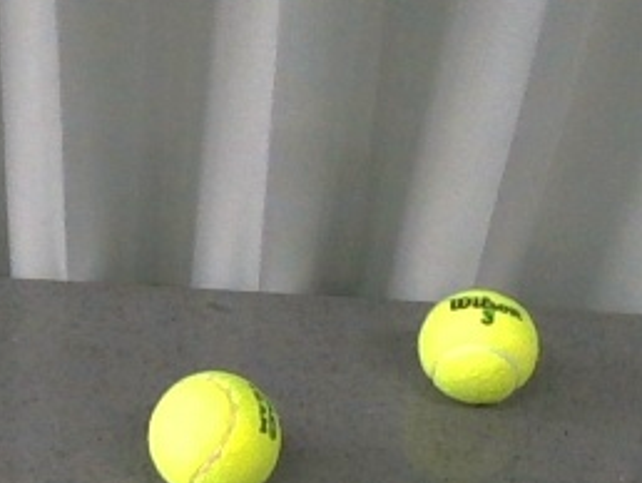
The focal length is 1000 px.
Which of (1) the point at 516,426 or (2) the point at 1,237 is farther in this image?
(2) the point at 1,237

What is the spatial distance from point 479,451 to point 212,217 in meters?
0.245

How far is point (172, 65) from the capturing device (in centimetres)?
65.2

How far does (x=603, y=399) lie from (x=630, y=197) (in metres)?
0.157

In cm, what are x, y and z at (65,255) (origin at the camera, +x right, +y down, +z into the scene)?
(-17.9, 0.9, 68.4)

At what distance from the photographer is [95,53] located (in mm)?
627

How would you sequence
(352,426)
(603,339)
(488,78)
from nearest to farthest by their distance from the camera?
(352,426)
(488,78)
(603,339)

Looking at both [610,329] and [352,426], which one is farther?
[610,329]

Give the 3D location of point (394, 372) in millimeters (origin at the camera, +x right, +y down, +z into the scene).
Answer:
(46, 84, 650)

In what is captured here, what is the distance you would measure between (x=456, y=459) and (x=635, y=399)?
153 millimetres

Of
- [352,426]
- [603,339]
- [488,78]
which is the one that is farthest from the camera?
[603,339]

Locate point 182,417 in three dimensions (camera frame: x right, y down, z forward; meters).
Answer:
(-0.067, 0.086, 0.479)

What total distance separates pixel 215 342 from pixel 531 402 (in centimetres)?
20.1

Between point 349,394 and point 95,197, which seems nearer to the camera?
point 349,394

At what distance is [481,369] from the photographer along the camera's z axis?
597 mm

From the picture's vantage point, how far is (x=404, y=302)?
73.9cm

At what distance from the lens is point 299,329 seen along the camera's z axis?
0.683 metres

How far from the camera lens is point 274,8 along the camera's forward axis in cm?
61.8

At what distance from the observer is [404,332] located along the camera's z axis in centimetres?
70.1

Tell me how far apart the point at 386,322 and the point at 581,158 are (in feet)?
0.555

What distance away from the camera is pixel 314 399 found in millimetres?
605

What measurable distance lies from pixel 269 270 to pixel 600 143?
237 millimetres

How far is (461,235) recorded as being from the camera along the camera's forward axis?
0.712m
